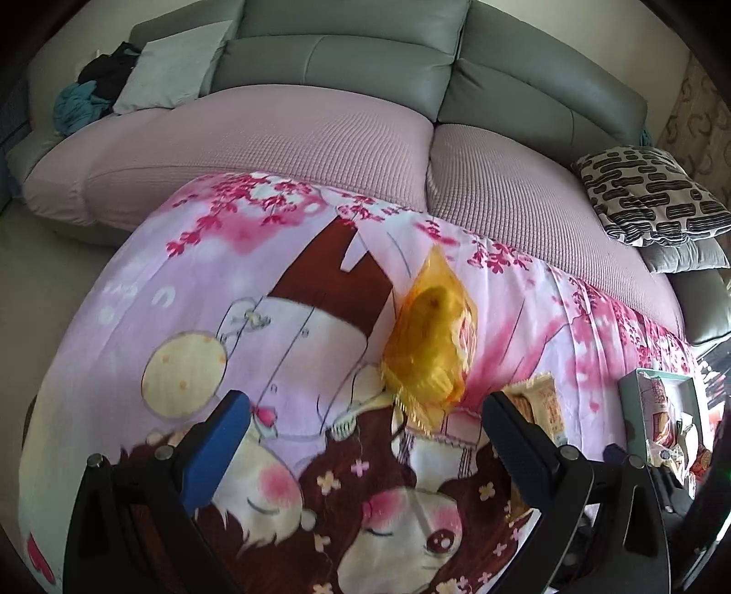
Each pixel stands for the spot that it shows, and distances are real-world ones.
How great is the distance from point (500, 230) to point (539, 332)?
0.573 ft

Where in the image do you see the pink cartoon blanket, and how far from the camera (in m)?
(283, 320), 0.188 m

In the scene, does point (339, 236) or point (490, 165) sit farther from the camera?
point (490, 165)

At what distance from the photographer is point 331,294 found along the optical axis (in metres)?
0.208

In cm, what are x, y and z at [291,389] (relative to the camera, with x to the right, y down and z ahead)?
(-4.5, 4.6, 16.4)

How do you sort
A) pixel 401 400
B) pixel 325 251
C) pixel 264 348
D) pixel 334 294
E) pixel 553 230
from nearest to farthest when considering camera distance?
pixel 401 400
pixel 264 348
pixel 334 294
pixel 325 251
pixel 553 230

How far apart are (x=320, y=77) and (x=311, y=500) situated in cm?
91.9

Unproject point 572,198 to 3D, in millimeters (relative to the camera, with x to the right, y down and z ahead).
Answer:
(432, -241, 426)

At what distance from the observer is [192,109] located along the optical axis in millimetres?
447

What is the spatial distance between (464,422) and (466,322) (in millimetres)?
73

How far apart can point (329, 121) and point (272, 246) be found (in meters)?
0.374

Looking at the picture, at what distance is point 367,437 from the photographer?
162mm

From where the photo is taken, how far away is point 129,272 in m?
0.184

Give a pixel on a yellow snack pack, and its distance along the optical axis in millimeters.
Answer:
(432, 338), 155 millimeters

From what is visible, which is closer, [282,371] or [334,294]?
[282,371]

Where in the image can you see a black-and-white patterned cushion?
[654, 197]

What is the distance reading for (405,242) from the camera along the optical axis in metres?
0.261

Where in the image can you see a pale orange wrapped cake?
(539,402)

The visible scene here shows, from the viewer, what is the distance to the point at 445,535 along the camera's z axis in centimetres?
13.4

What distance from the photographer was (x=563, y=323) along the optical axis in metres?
0.247

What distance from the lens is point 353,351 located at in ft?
0.610

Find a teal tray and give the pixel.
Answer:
(631, 398)
